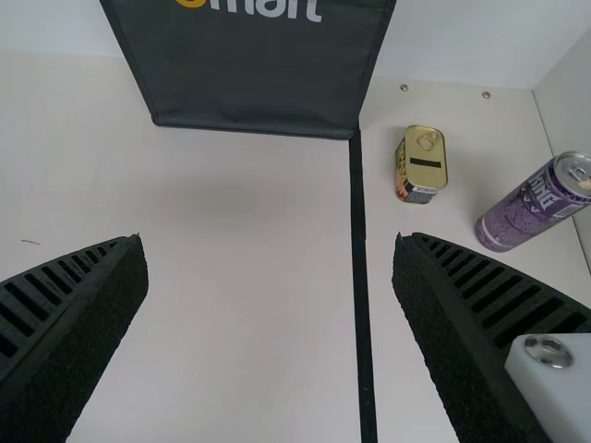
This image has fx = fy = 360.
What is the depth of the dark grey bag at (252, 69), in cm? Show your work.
Real size ≈ 29.2 cm
Endpoints: (131, 69), (372, 69)
Size in the image = 372 − 131 = 241 px
Depth = focal length × real size / size in the image = 360 × 29.2 / 241 = 43.6 cm
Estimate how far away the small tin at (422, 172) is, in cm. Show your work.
Real size ≈ 10.9 cm
Endpoints: (422, 125), (422, 203)
Size in the image = 203 − 125 = 78 px
Depth = focal length × real size / size in the image = 360 × 10.9 / 78 = 50.3 cm
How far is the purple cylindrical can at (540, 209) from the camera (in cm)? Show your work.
Real size ≈ 5.7 cm
Endpoints: (524, 181), (551, 227)
Size in the image = √((551 − 524)² + (227 − 181)²) = 53 px
Depth = focal length × real size / size in the image = 360 × 5.7 / 53 = 38.7 cm
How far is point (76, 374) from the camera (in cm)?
7.5
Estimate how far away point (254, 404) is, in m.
0.39
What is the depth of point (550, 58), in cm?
56.8
